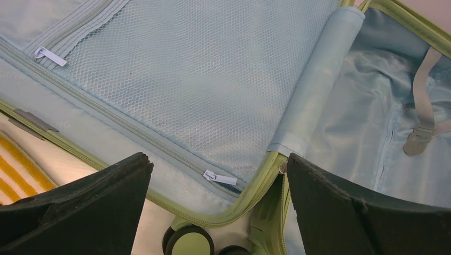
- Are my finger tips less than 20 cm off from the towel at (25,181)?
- no
